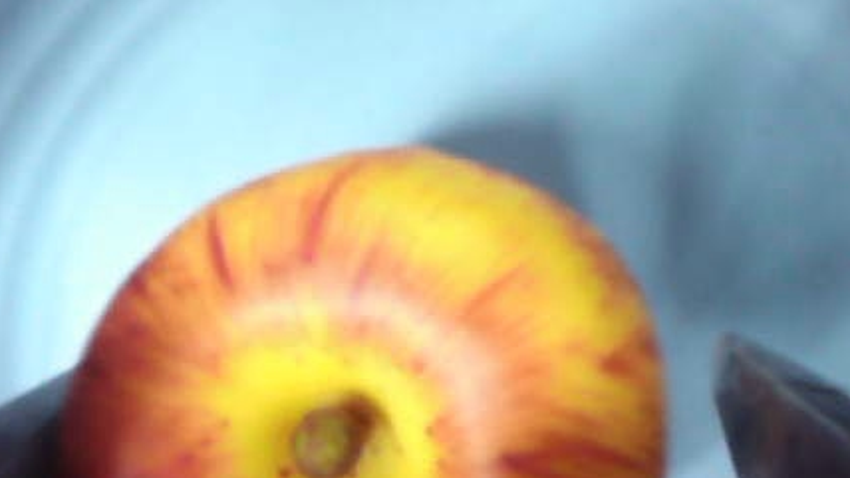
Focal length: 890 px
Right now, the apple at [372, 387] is 2 inches from the gripper tips.
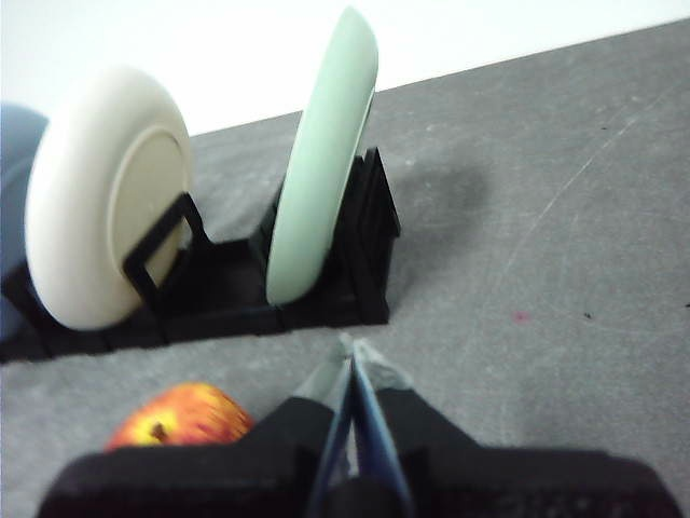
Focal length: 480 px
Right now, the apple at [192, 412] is 5 inches from the gripper tips.
